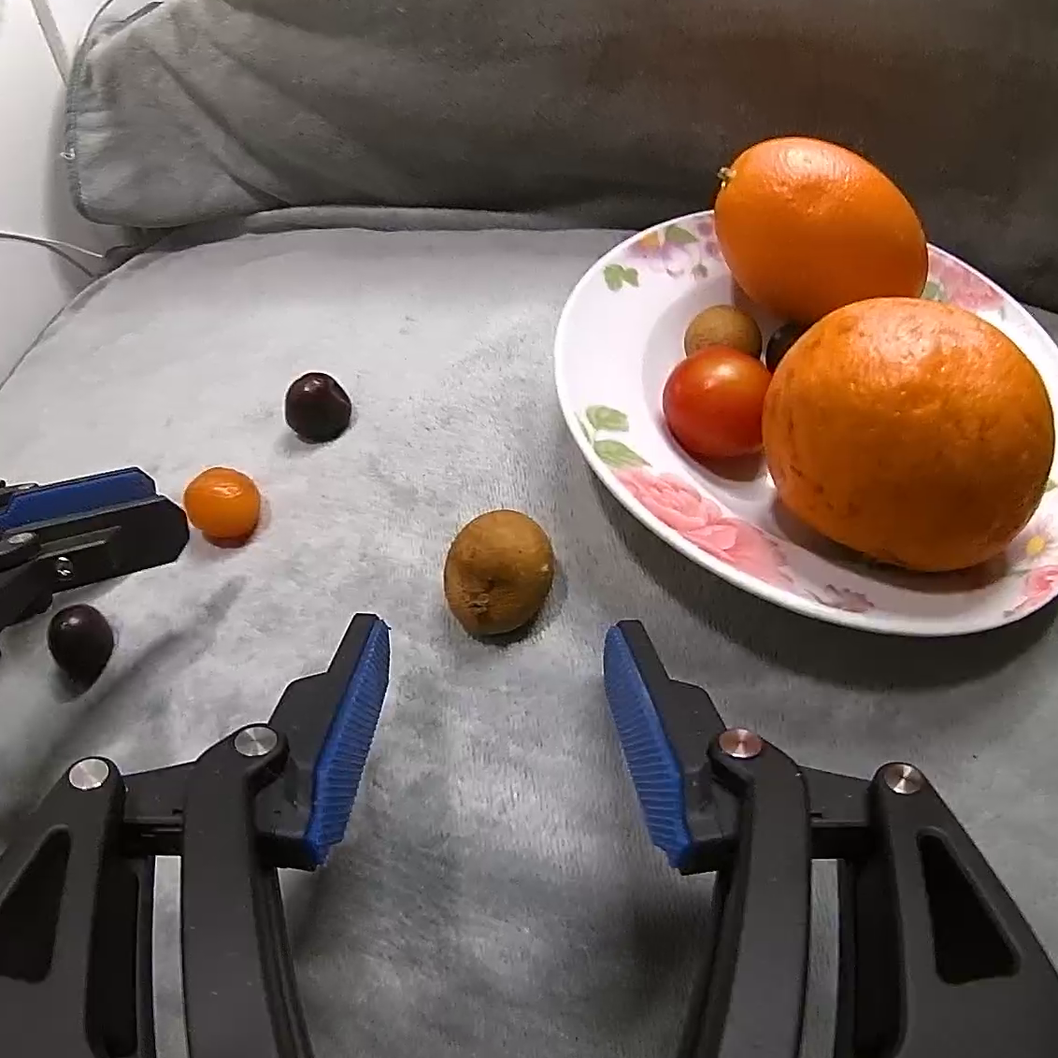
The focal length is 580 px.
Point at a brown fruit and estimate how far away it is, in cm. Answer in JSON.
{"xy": [498, 564], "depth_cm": 13.0}
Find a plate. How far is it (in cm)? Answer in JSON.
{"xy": [618, 345], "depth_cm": 17.0}
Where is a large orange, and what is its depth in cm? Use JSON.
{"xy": [904, 421], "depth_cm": 8.2}
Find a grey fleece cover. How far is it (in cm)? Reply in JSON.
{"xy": [498, 940], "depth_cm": 9.1}
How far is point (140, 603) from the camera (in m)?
0.169
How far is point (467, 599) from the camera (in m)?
0.132
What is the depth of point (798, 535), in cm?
12.8
